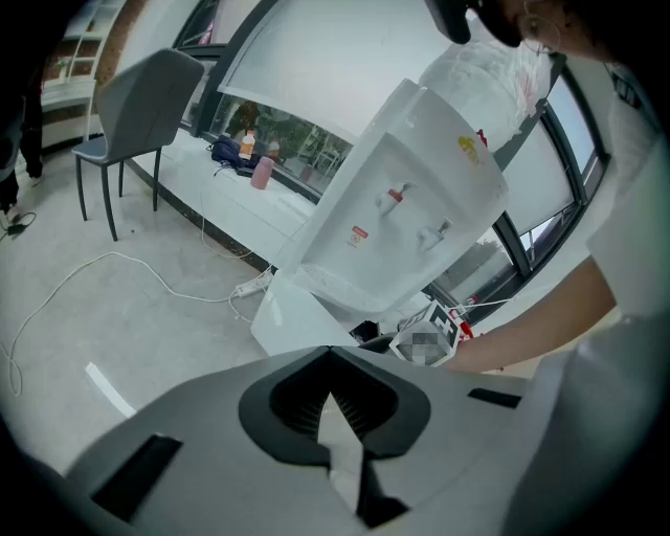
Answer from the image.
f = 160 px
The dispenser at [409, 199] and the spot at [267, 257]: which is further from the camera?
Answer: The spot at [267, 257]
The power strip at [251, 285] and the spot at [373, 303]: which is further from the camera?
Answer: The power strip at [251, 285]
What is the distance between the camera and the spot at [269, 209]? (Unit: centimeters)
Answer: 63.7 centimeters
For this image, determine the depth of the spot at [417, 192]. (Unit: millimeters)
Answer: 241 millimeters
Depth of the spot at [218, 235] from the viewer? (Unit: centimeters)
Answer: 75.7 centimeters
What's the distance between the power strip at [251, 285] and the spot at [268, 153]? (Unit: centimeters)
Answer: 85.8 centimeters
